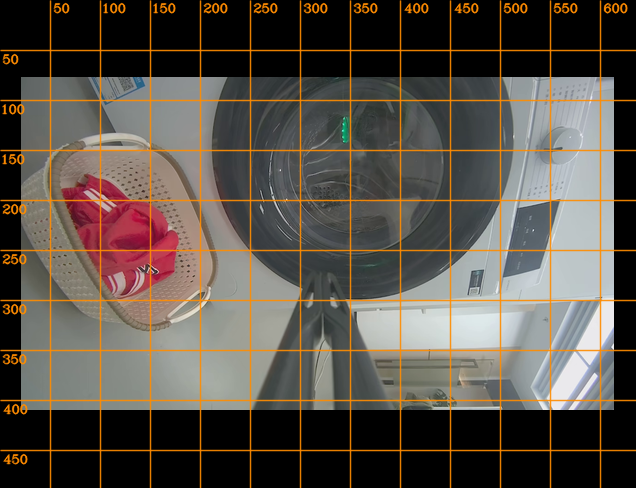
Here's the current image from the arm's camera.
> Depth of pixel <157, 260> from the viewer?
~11.3 inches
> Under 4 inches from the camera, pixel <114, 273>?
nope
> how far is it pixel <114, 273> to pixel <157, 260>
~2.0 inches
